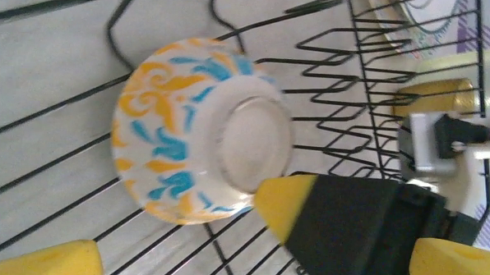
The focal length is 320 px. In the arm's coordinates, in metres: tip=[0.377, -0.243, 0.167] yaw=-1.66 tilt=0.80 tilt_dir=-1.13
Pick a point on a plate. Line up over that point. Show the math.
Plate: at (203, 130)
Going straight down, the gripper lands at: (100, 177)
Gap right in the picture ≈ 0.027 m
Gap up in the picture ≈ 0.033 m
Picture right, in the arm's axes = (cos(yaw), sin(yaw)) = (cos(-1.66), sin(-1.66)) = (-0.089, -0.996)
Picture up, in the arm's axes = (-sin(yaw), cos(yaw)) = (0.996, -0.089)
Move = gap right · picture right + gap up · picture up = 0.027 · (-0.089, -0.996) + 0.033 · (0.996, -0.089) = (0.030, -0.030) m
Goal = tip + move = (0.377, -0.243) + (0.030, -0.030) = (0.407, -0.273) m
Distance to move = √(0.030² + (-0.030)²) = 0.042 m
Lined up before moving (within 0.02 m)? 0.042 ≥ 0.02, so no
